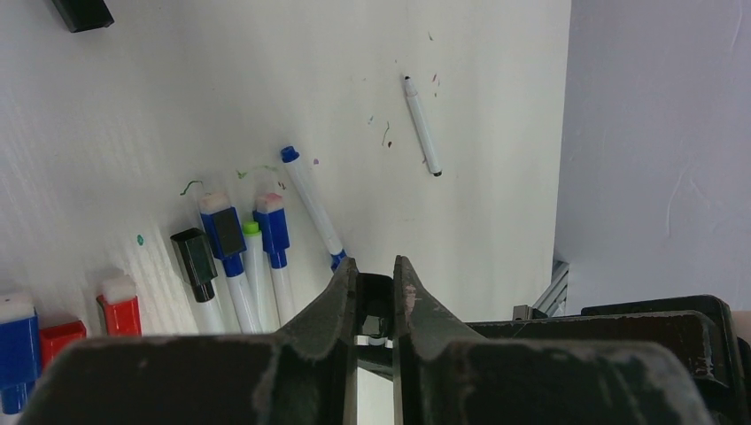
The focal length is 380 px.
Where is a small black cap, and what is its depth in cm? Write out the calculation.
Position in the image: (191, 247)
Opposite edges: (187, 230), (207, 300)
Size in the image = √((207 - 187)² + (300 - 230)²) = 73 px
True size ≈ 3.5 cm
Depth = focal length · true size / size in the image = 380 · 3.5 / 73 = 18.2 cm
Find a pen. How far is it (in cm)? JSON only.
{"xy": [410, 92], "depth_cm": 26.7}
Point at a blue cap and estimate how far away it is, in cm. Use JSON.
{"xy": [290, 154], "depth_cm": 20.3}
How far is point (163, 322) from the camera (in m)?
0.175
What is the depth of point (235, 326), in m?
0.202
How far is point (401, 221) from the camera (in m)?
0.297
